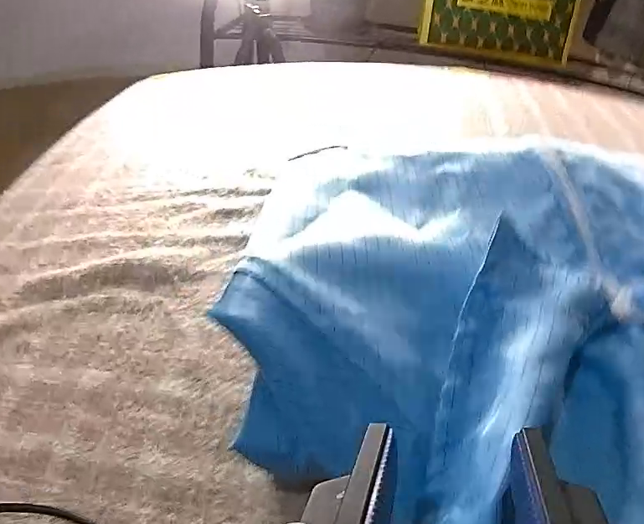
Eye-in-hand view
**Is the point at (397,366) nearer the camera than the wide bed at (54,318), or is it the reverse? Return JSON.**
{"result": "point at (397,366)"}

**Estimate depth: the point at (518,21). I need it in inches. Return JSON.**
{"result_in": 39.6}

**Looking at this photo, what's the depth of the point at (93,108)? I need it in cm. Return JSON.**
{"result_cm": 153.9}

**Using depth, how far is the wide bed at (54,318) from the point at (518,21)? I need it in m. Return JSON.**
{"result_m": 1.081}

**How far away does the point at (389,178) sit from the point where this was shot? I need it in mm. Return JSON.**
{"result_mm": 309}

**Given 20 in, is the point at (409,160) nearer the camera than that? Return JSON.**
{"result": true}

